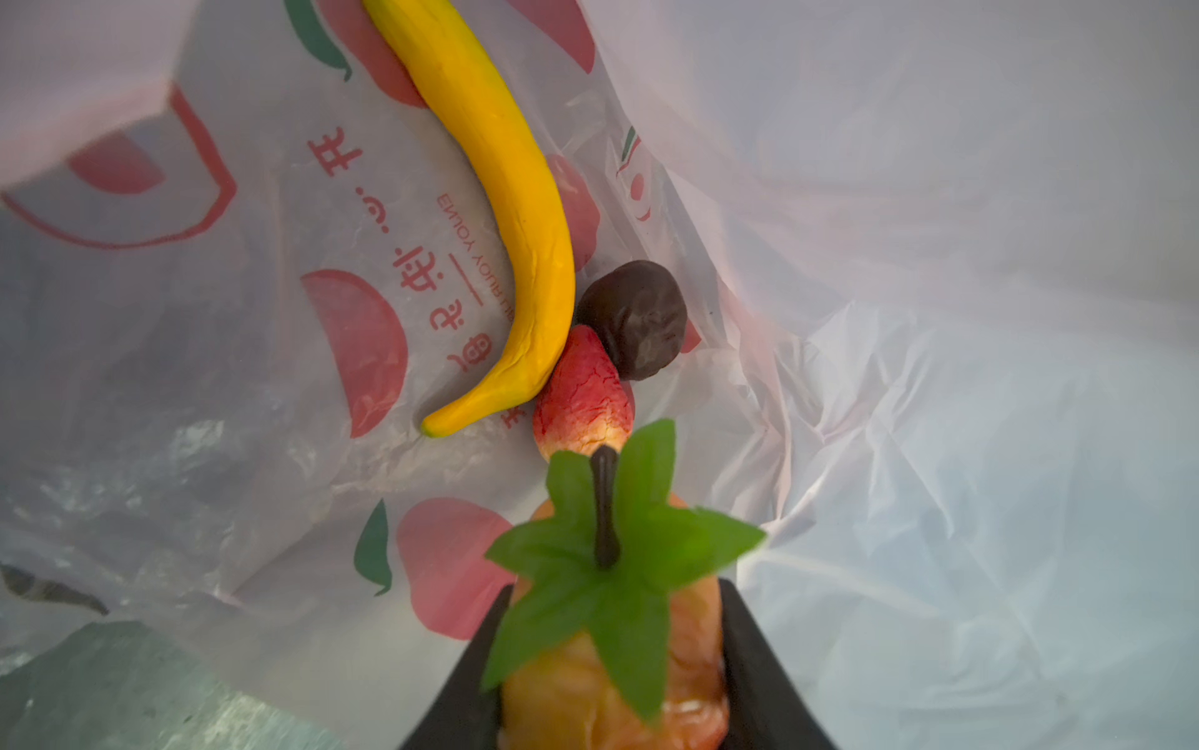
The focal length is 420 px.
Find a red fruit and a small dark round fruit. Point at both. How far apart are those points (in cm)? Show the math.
Red fruit: at (584, 397), depth: about 20.1 cm
Small dark round fruit: at (632, 317), depth: about 21.9 cm
Difference in the image plane: about 4.5 cm
Depth difference = 21.9 - 20.1 = 1.8 cm
Straight-line distance = sqrt(difference in the image plane^2 + depth difference^2) = sqrt(4.5^2 + 1.8^2) = 4.8 cm
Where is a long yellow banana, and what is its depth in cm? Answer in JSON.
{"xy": [511, 214], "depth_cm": 19.6}
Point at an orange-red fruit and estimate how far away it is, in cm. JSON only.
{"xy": [584, 700], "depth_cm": 6.4}
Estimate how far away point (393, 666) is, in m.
0.181
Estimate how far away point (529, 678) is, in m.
0.067
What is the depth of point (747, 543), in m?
0.085
